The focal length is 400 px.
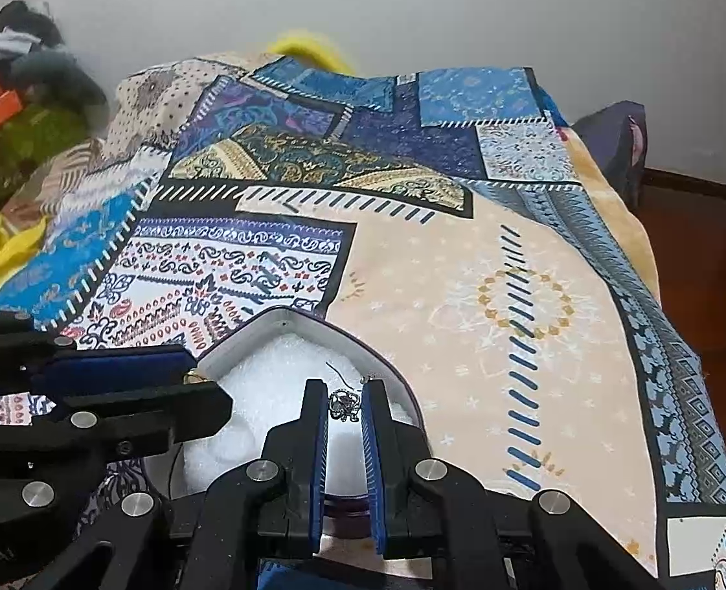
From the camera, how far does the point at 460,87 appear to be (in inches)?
22.47

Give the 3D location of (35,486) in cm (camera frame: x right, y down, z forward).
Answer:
(-6.3, 3.8, 5.2)

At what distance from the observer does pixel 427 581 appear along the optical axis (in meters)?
0.107

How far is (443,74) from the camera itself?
0.613m

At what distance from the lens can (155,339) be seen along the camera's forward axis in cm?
20.7

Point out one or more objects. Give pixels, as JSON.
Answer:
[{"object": "wooden floor", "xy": [699, 268]}]

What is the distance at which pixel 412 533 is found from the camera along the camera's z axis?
0.214 ft

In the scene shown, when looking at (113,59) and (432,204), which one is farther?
(113,59)

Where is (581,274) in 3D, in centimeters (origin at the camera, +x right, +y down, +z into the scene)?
(13.4, -1.2, 21.9)

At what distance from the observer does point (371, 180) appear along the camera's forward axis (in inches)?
10.91

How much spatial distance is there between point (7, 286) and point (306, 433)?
0.299m

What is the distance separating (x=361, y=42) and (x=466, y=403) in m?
1.320

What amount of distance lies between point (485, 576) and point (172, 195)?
31.0 cm

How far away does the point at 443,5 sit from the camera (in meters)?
1.015

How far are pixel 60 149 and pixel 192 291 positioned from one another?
1620 millimetres

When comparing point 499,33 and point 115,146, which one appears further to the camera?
point 499,33

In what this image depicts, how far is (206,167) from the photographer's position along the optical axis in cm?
29.0

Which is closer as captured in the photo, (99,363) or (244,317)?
(99,363)
